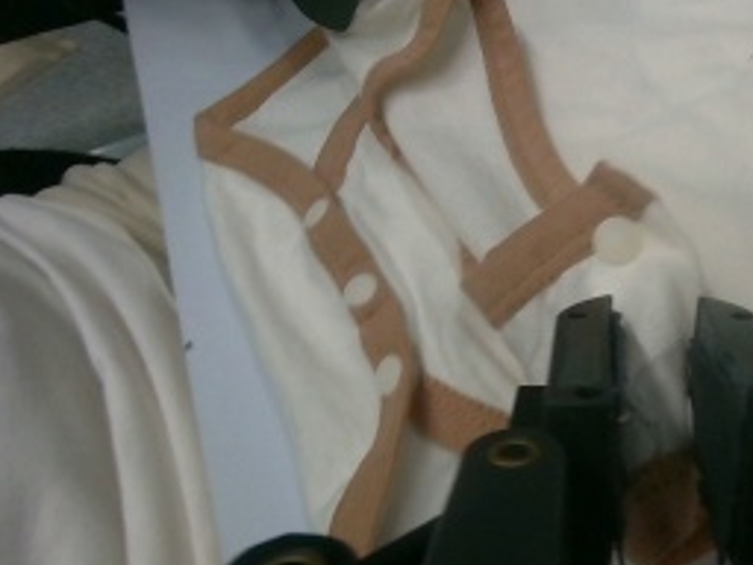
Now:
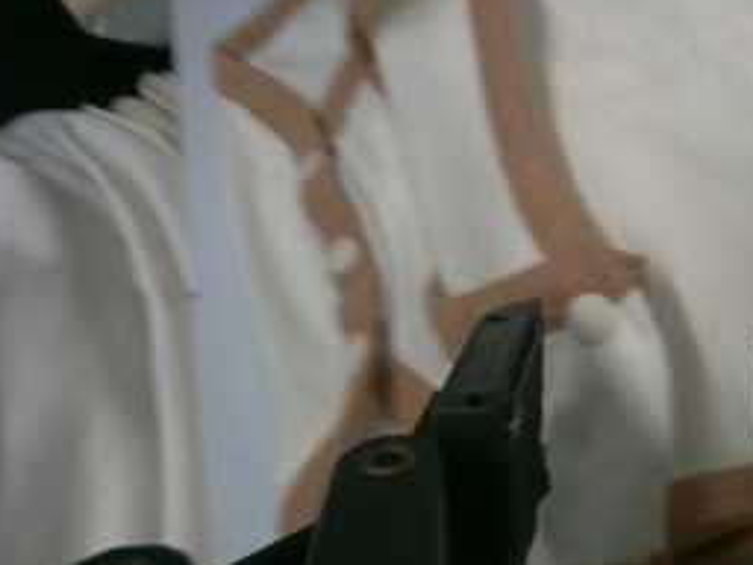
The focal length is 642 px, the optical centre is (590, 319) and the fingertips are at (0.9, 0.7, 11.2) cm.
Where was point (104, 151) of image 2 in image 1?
[41, 236]
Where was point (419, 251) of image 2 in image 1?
[446, 277]
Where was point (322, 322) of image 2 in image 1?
[339, 354]
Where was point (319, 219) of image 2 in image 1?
[329, 261]
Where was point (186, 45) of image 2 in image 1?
[161, 119]
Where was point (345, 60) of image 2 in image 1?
[343, 123]
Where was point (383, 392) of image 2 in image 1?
[420, 410]
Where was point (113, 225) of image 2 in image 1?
[57, 307]
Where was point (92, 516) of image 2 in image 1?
out of view
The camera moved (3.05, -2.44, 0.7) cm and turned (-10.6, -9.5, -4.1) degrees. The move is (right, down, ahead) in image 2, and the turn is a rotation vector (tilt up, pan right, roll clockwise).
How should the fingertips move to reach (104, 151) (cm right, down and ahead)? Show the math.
Match in image 1: (41, 236)
Lens distortion: small
With the camera's turn undone = (41, 236) rotated by (10.6, 9.5, 4.1) degrees = (195, 95)
Parallax in x = 195 - 104 = 91 px
Pixels from centre = 195 - 590 = -395 px
Depth = (focal length * move right - pixels from centre * move ahead) / parallax = (642 * 3.05 - (-395) * 0.7) / 91 = (1958.1 - (-276.5)) / 91 = 2234.6 / 91 = 24.6 cm
Right of the camera: about -18.8 cm
Down from the camera: about -6.5 cm
From the fingertips = (right, down, depth) - fingertips = (-18.8, -6.5, 24.6) - (0.9, 0.7, 11.2) = (-19.7, -7.2, 13.4) cm
Would closing now pinch that exact spot? no
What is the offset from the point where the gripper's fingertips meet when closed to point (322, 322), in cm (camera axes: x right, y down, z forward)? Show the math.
Match in image 1: (339, 354)
Lens distortion: small
With the camera's turn undone = (339, 354) rotated by (10.6, 9.5, 4.1) degrees = (456, 222)
Parallax in x = 456 - 322 = 134 px
Pixels from centre = 456 - 590 = -134 px
Depth = (focal length * move right - pixels from centre * move ahead) / parallax = (642 * 3.05 - (-134) * 0.7) / 134 = (1958.1 - (-93.8)) / 134 = 2051.9 / 134 = 15.3 cm
Right of the camera = (x - centre x) * depth / focal length = (322 - 590) * 15.3 / 642 = -6.4 cm
Down from the camera = (y - centre y) * depth / focal length = (322 - 319) * 15.3 / 642 = 0.1 cm
From the fingertips = (right, down, depth) - fingertips = (-6.4, 0.1, 15.3) - (0.9, 0.7, 11.2) = (-7.3, -0.6, 4.1) cm
Would closing now pinch that exact spot? no
